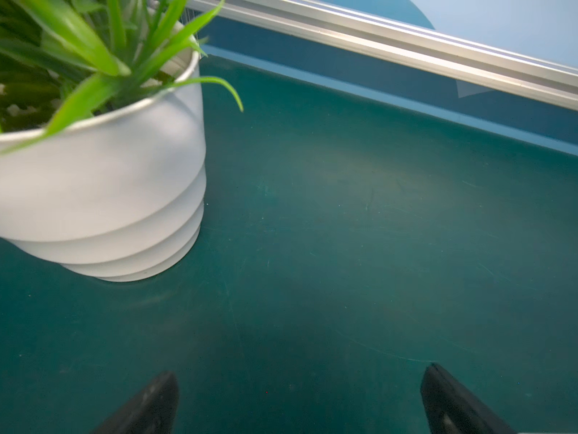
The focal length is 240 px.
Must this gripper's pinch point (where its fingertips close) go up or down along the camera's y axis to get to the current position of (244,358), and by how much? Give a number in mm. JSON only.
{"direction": "down", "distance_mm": 24}

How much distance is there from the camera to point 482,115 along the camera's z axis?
324 mm

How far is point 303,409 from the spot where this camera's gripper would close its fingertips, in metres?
0.06

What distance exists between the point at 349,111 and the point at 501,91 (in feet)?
0.63

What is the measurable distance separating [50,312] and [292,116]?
0.871ft

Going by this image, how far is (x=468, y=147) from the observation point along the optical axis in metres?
0.30

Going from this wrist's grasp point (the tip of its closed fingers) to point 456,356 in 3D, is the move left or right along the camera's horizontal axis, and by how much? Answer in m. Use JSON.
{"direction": "right", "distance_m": 0.107}

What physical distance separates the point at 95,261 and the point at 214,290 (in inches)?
2.66

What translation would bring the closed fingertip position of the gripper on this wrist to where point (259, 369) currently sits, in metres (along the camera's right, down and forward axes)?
(-0.021, 0.028, 0.047)

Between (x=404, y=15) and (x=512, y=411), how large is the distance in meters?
0.37

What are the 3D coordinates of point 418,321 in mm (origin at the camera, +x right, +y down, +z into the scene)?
(92, 69, 164)

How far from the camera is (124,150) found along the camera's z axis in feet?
0.31

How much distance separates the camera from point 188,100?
0.362 feet

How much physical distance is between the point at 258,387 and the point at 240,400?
1.1cm

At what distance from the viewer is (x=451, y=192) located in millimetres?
247

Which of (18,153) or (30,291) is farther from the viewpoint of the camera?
(30,291)

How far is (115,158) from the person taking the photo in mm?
93

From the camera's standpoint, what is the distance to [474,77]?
0.28 m

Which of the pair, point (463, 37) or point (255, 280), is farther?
point (463, 37)

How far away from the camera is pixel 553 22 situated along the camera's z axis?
0.26m

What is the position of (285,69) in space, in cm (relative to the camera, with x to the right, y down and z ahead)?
(-0.4, -19.3, 35.3)

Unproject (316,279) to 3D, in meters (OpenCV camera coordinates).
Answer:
(0.021, 0.044, 0.176)

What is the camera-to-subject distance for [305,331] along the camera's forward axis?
15.4cm

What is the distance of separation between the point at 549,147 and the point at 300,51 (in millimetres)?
360

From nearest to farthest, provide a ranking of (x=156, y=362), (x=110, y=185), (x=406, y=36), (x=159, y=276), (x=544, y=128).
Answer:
(x=110, y=185) → (x=156, y=362) → (x=159, y=276) → (x=406, y=36) → (x=544, y=128)

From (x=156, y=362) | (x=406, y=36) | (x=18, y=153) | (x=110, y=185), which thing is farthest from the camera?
(x=406, y=36)

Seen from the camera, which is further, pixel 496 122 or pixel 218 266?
pixel 496 122
